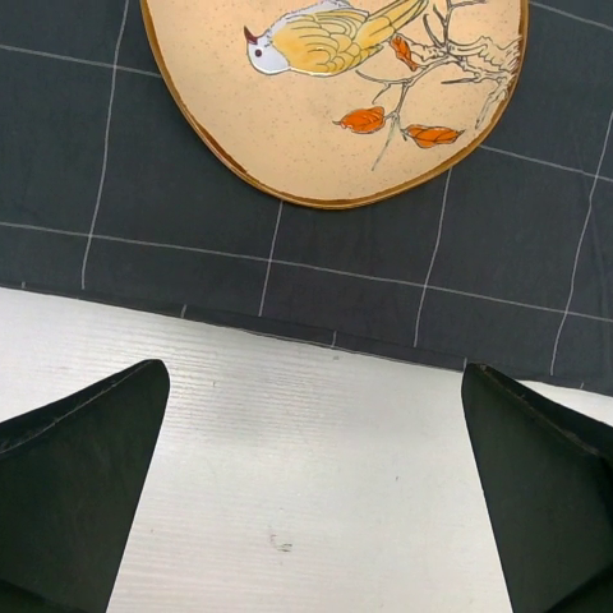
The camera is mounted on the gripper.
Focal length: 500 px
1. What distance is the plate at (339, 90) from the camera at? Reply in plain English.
I'd say 0.272 meters.
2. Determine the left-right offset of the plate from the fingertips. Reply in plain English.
Estimate: 0.008 meters right.
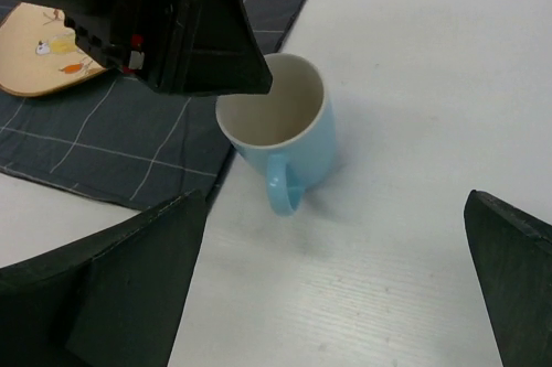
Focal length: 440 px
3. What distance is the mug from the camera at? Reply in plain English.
I'd say 0.361 meters.
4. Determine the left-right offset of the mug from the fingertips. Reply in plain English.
Estimate: 0.043 meters left.
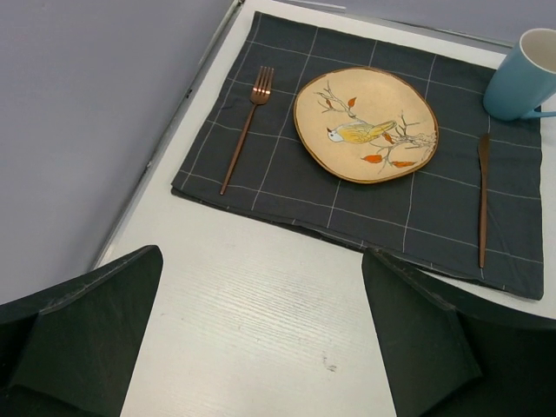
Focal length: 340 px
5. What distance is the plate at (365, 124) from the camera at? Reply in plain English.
I'd say 0.483 meters.
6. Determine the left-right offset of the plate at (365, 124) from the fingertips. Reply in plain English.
Estimate: 0.133 meters right.
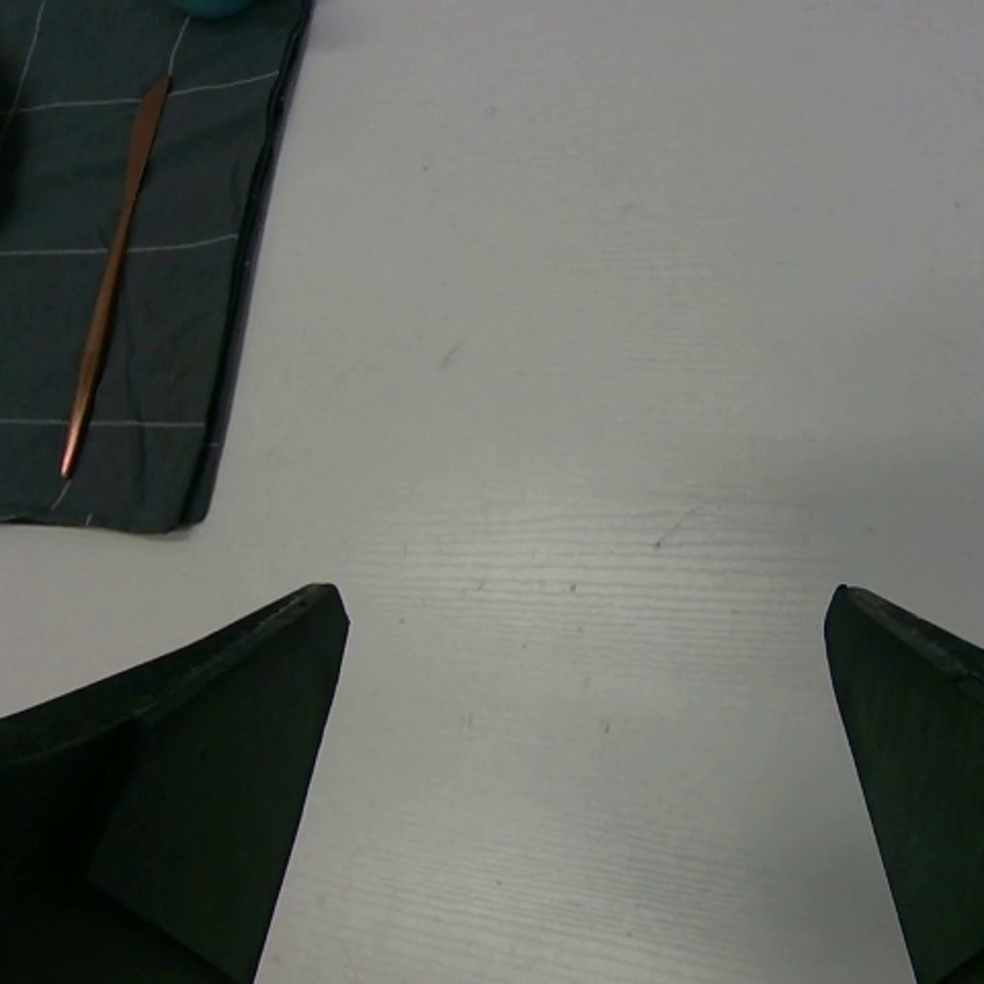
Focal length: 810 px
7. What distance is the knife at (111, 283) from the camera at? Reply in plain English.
I'd say 0.382 meters.
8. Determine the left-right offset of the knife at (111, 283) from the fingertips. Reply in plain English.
Estimate: 0.225 meters left.
